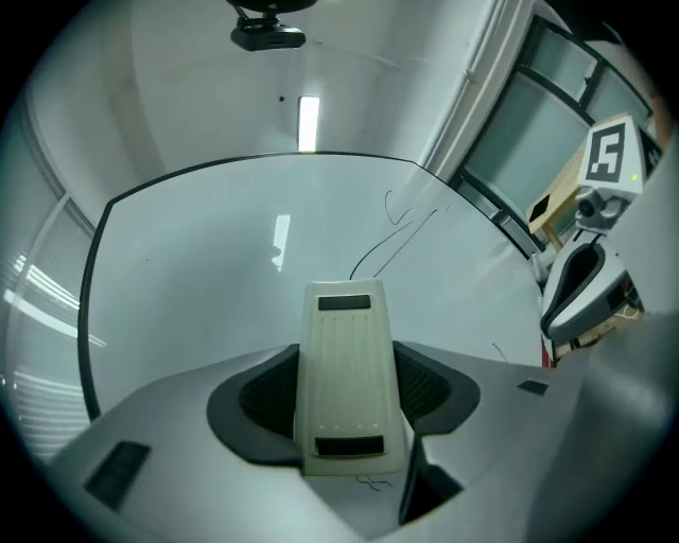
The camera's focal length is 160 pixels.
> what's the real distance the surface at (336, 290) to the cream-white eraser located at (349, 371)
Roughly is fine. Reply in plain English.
The estimated distance from the cream-white eraser located at (349, 371) to the surface at (336, 290) is 5 centimetres.
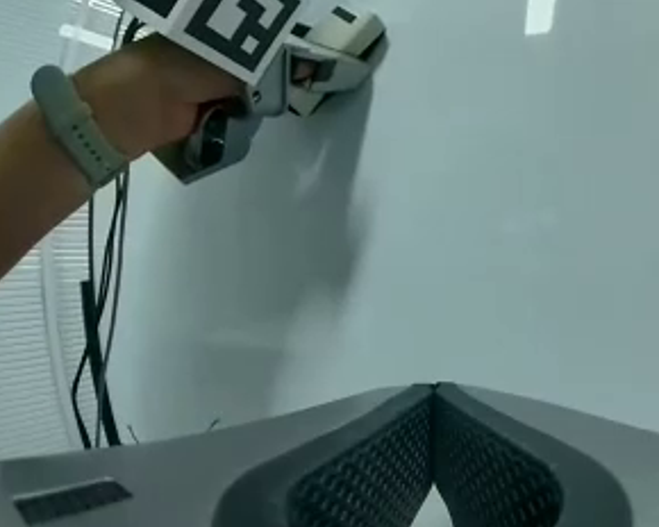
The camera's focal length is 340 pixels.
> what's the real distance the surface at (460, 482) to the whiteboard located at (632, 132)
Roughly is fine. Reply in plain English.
The estimated distance from the whiteboard located at (632, 132) to the surface at (460, 482) is 24 centimetres.
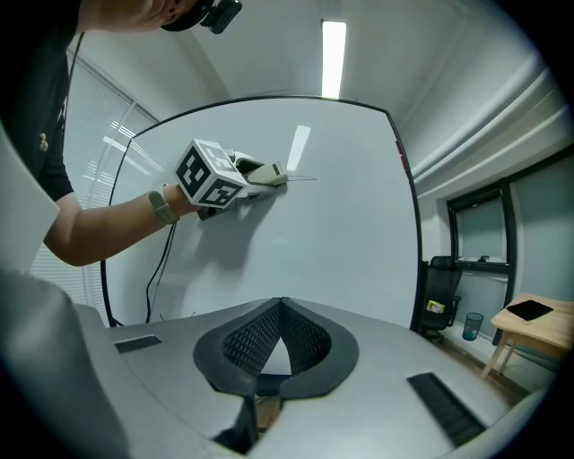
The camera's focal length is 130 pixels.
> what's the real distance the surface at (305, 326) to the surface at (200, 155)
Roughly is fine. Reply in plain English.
The estimated distance from the surface at (200, 155) to the surface at (305, 326) is 21 centimetres.
